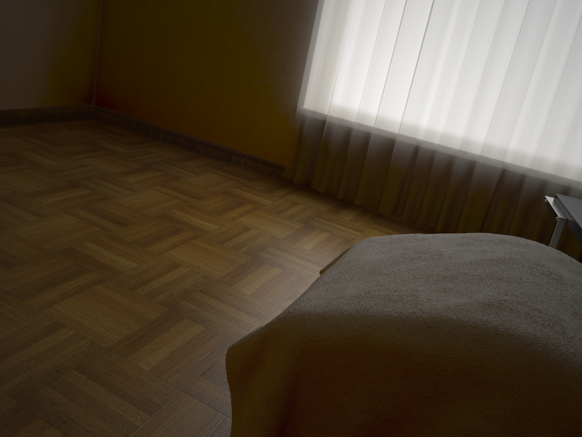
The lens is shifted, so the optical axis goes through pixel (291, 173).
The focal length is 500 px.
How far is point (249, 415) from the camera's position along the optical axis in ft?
3.43

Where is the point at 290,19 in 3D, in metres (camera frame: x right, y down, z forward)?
(0.00, -0.91, 2.95)

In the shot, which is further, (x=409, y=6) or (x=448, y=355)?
(x=409, y=6)

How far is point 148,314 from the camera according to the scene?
5.08ft

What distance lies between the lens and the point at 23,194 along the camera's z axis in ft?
7.26

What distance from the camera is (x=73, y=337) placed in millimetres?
1382

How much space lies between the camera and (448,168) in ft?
8.63

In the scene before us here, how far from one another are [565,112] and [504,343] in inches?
73.6

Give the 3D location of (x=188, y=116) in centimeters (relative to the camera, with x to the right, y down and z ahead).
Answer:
(-69, -38, 340)

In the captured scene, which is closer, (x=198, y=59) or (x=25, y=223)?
(x=25, y=223)

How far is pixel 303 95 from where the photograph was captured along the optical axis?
9.56 ft

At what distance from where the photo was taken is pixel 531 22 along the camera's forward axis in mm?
2326

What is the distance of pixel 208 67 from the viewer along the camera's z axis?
3.26 m

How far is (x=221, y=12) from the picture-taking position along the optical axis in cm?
315

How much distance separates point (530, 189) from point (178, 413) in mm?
1965

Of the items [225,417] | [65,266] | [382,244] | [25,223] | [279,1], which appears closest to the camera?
[225,417]

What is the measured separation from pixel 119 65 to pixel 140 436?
2959 millimetres

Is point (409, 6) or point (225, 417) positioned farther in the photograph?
point (409, 6)

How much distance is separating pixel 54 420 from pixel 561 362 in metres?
1.03

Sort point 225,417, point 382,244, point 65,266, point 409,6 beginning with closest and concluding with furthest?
1. point 225,417
2. point 382,244
3. point 65,266
4. point 409,6

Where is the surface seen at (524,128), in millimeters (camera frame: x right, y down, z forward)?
(1132, -215, 2430)

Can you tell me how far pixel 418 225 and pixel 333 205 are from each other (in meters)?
0.48

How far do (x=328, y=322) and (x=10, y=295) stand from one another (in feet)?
3.49
